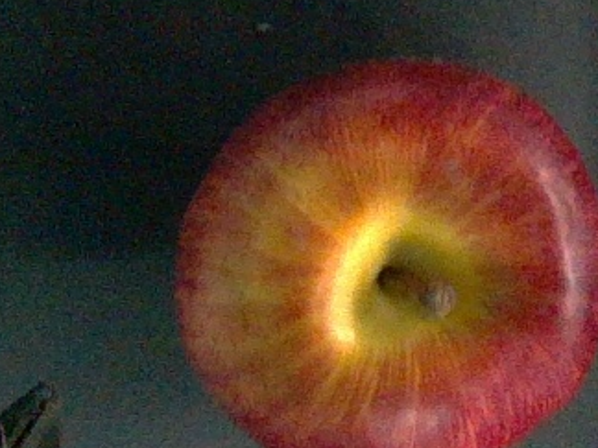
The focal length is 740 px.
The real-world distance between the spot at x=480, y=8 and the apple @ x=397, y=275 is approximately 10.1 centimeters.
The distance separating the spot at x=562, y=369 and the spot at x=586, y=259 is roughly 1.7 centimeters.
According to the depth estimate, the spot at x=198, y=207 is 11.7 centimeters from the camera.
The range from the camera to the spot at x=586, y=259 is 11.2 centimeters.
